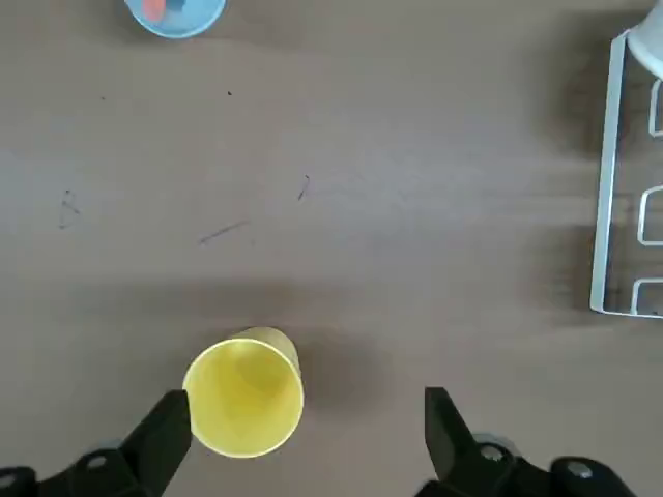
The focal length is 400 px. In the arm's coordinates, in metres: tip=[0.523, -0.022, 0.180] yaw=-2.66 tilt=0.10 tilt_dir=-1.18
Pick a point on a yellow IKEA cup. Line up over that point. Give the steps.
Yellow IKEA cup: at (242, 385)
Going straight down, the gripper lands at: (321, 314)
Offset right in the picture ≈ -0.062 m
Offset up in the picture ≈ -0.054 m
Picture right, in the arm's axes = (cos(yaw), sin(yaw)) = (cos(-2.66), sin(-2.66)) = (-0.886, -0.463)
Picture up, in the arm's axes = (-sin(yaw), cos(yaw)) = (0.463, -0.886)
Move = offset right × picture right + offset up × picture up = -0.062 × (-0.886, -0.463) + (-0.054) × (0.463, -0.886) = (0.030, 0.077) m
Target = tip + move = (0.523, -0.022) + (0.030, 0.077) = (0.553, 0.055) m
Length of the move = √(0.030² + 0.077²) = 0.083 m
Already lined up (within 0.02 m)? 0.083 ≥ 0.02, so no
